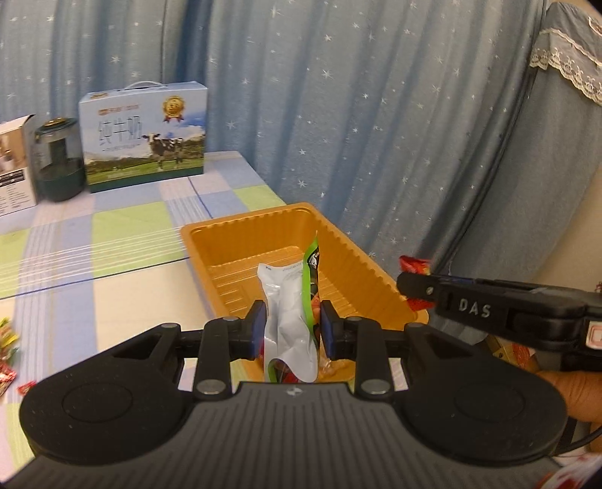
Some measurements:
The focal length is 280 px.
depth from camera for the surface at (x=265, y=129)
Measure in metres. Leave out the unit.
0.796
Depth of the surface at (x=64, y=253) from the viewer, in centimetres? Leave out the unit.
35.0
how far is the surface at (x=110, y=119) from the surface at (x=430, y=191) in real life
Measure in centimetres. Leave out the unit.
105.8
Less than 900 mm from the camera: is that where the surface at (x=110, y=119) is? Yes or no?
yes
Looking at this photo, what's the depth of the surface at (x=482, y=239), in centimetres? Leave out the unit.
96.2
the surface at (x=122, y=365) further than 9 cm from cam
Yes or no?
no
